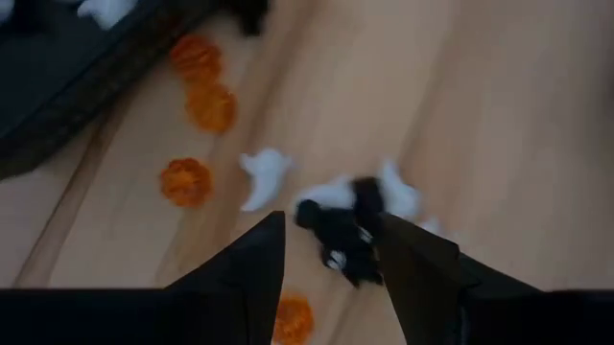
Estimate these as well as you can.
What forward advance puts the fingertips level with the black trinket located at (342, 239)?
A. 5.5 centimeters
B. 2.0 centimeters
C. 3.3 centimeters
C
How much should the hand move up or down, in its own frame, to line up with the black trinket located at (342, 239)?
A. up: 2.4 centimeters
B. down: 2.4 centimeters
B
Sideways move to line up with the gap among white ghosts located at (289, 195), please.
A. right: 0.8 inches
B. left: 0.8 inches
B
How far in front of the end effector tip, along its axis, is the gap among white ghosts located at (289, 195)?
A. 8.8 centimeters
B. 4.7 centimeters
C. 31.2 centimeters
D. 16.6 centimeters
B
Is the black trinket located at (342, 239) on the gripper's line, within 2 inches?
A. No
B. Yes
B
